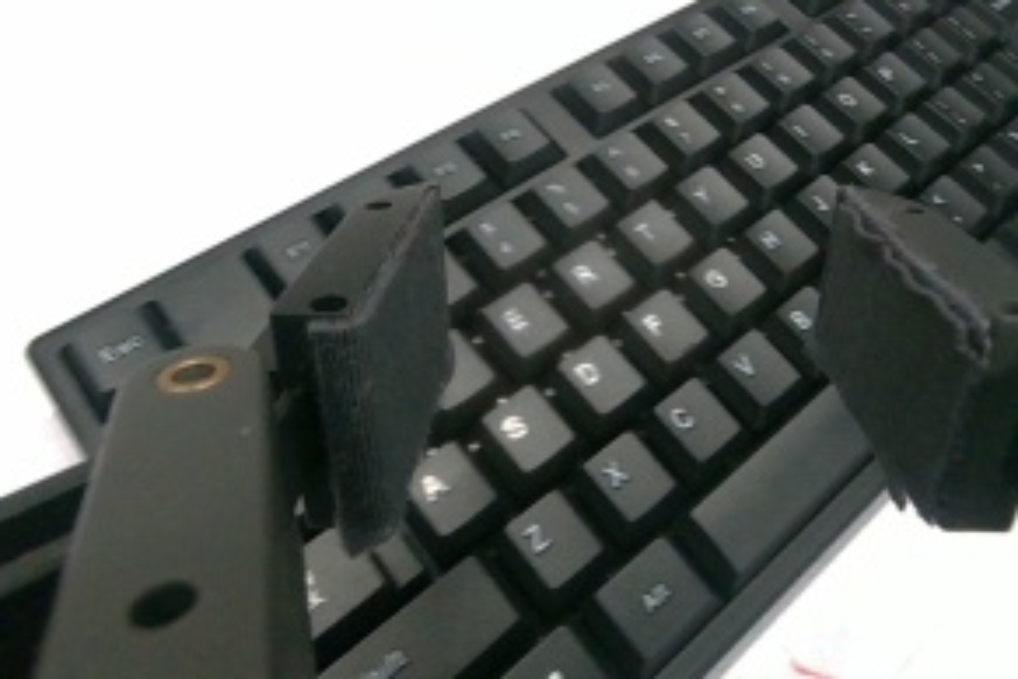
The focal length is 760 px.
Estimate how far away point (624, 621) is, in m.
0.13
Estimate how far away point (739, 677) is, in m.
0.15
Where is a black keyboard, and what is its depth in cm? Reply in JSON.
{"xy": [998, 57], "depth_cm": 22.4}
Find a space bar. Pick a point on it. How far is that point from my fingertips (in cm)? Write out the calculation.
Where the fingertips would meet: pixel (618, 281), depth ~ 10.8 cm
Space bar: pixel (750, 516), depth ~ 14.6 cm
Ahead = object depth - fingertip depth = 14.6 - 10.8 = 3.8 cm
Right of the fingertips ~ 2.7 cm
Down from the fingertips ~ 4.3 cm
Distance = sqrt(ahead**2 + right**2 + down**2) = sqrt(3.8**2 + 2.7**2 + 4.3**2) = 6.3 cm
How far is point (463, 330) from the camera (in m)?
0.16
